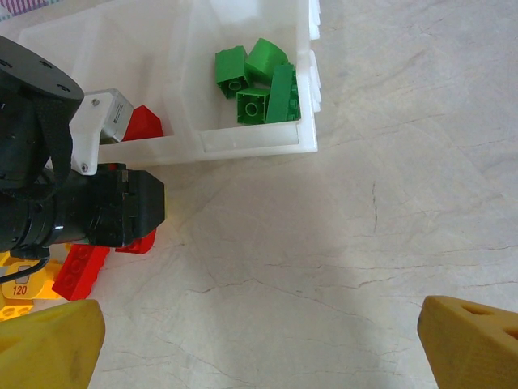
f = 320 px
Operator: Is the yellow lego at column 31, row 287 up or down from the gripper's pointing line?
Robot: The gripper should go down.
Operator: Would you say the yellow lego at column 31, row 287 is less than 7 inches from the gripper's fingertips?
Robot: Nope.
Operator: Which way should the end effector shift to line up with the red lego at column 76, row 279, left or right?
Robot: My answer: left.
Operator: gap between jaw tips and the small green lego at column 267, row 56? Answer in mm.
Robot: Distance is 287 millimetres.
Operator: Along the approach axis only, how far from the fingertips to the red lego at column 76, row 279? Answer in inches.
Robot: Approx. 7.2 inches.
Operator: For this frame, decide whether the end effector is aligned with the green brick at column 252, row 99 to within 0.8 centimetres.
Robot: Nope.
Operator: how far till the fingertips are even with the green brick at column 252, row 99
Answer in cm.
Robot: 25.4 centimetres more.
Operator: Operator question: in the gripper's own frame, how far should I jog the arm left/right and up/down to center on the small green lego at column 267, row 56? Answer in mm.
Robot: Go 10 millimetres right and 57 millimetres up.
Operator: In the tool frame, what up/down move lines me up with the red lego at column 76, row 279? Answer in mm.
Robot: Shift 147 millimetres down.
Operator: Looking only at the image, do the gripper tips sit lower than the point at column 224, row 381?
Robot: Nope.
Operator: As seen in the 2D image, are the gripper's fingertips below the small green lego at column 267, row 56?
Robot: Yep.
